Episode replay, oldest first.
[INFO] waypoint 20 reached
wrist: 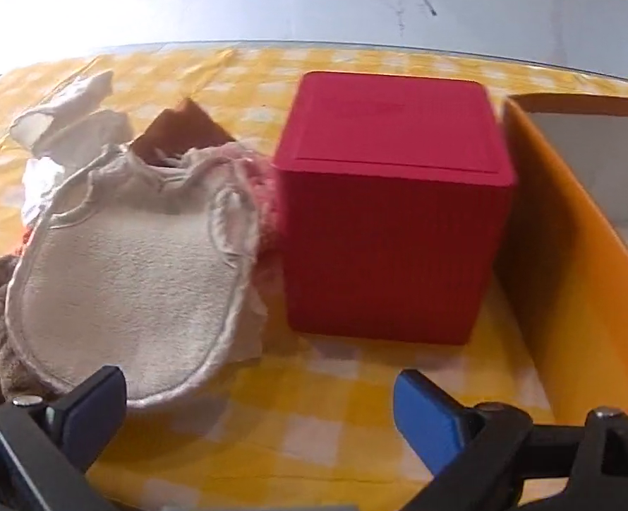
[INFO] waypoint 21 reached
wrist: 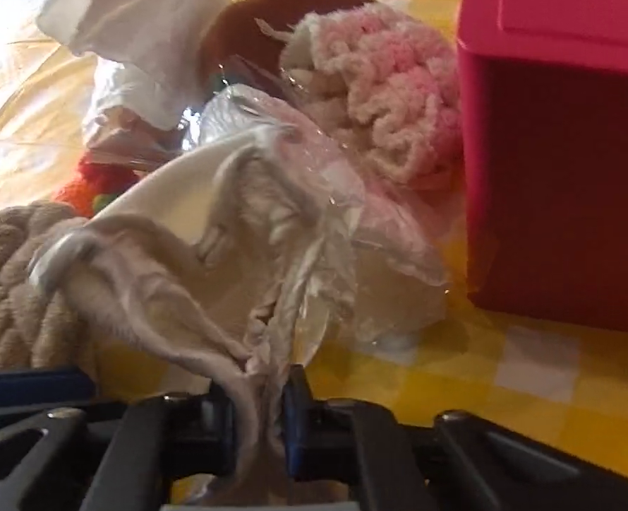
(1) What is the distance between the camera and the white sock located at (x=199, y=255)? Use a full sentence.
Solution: The camera depth at the white sock located at (x=199, y=255) is 0.122 m.
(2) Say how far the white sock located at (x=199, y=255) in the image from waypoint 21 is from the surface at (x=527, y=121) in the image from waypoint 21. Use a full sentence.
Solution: The Euclidean distance from the white sock located at (x=199, y=255) in the image from waypoint 21 to the surface at (x=527, y=121) in the image from waypoint 21 measures 0.083 m.
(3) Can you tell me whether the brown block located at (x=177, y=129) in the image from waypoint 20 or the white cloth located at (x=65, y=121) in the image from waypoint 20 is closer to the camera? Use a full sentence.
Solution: Depth-wise, of the brown block located at (x=177, y=129) in the image from waypoint 20 and the white cloth located at (x=65, y=121) in the image from waypoint 20, the nearer is the white cloth.
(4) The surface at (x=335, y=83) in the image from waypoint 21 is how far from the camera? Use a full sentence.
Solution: From the lens, the surface at (x=335, y=83) in the image from waypoint 21 is about 0.198 m away.
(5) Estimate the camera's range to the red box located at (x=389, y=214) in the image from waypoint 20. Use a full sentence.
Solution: Looking through the camera, the red box located at (x=389, y=214) in the image from waypoint 20 is about 0.242 m away.
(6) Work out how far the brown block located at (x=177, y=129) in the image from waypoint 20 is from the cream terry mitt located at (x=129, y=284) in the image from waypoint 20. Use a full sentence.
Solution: The straight-line distance between the brown block located at (x=177, y=129) in the image from waypoint 20 and the cream terry mitt located at (x=129, y=284) in the image from waypoint 20 is 0.169 m.
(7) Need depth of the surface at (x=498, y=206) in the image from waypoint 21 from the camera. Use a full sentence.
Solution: The camera is separated from the surface at (x=498, y=206) in the image from waypoint 21 by 0.141 m.
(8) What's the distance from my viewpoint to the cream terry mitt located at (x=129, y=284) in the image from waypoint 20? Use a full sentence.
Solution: The cream terry mitt located at (x=129, y=284) in the image from waypoint 20 appears at a camera distance of 0.253 m.
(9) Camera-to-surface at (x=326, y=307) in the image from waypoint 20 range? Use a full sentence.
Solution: The surface at (x=326, y=307) in the image from waypoint 20 appears at a camera distance of 0.291 m.
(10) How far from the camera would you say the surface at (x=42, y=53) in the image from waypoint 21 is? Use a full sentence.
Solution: The distance from the camera to the surface at (x=42, y=53) in the image from waypoint 21 is 0.420 m.
